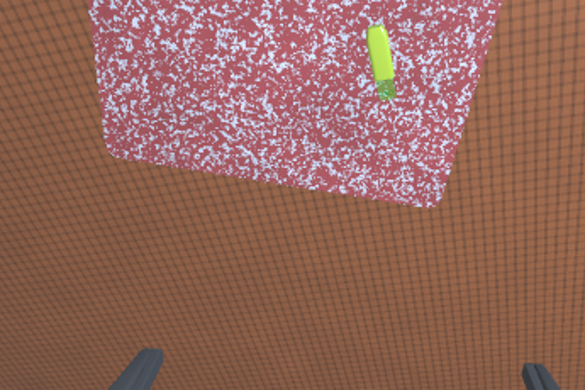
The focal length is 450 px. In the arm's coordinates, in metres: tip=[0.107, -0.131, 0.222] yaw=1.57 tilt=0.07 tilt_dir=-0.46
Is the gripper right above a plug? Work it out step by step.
Plug: pixel (380, 61)
Where the gripper would land: (363, 84)
Gap right in the picture ≈ 0.010 m
Gap up in the picture ≈ 0.021 m
Picture right, in the arm's axes = (cos(yaw), sin(yaw)) = (cos(1.57), sin(1.57)) = (0.001, 1.000)
Picture up, in the arm's axes = (-sin(yaw), cos(yaw)) = (-1.000, 0.001)
Move = gap right × picture right + gap up × picture up = 0.010 × (0.001, 1.000) + 0.021 × (-1.000, 0.001) = (-0.021, 0.010) m
New position = tip + move = (0.107, -0.131) + (-0.021, 0.010) = (0.086, -0.121) m
Distance to move = √((-0.021)² + 0.010²) = 0.023 m
Lined up (within 0.02 m)? 0.023 ≥ 0.02, so no
